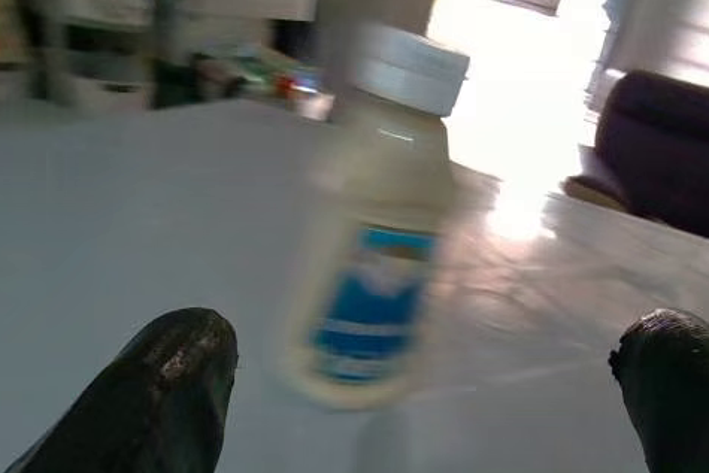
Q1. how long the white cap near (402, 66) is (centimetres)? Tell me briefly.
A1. Looks like 3.5cm.

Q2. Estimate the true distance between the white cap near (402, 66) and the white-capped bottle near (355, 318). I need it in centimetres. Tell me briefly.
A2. Roughly 8.8cm in a straight line.

